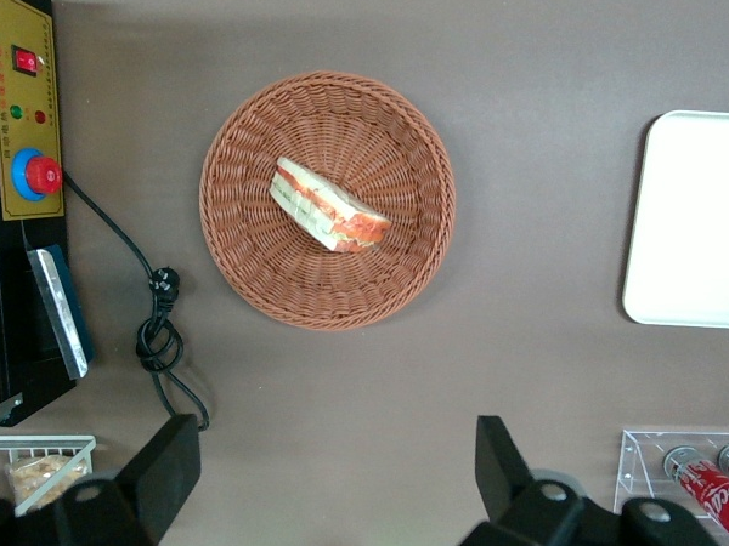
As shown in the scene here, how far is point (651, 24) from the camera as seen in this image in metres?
0.55

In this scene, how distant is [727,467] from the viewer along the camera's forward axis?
0.63 meters

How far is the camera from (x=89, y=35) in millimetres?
570

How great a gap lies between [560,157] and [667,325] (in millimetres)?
265

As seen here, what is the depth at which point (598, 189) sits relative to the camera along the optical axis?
0.58m

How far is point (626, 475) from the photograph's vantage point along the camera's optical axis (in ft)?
2.11

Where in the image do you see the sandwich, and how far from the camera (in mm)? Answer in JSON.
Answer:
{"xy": [326, 205], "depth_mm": 483}

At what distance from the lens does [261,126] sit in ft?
1.81

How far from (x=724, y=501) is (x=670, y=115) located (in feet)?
1.53

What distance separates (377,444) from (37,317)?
44.9 cm

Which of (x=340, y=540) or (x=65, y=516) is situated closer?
(x=65, y=516)

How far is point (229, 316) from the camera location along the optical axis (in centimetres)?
62.4

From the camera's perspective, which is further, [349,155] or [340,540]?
[340,540]

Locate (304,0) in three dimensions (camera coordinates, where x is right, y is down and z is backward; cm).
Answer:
(-7.1, -32.2, -55.4)

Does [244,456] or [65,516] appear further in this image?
[244,456]

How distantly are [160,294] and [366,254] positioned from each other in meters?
0.26

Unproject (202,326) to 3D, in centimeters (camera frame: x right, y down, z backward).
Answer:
(-21.4, 7.1, -62.8)

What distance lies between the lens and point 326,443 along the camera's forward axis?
0.65m
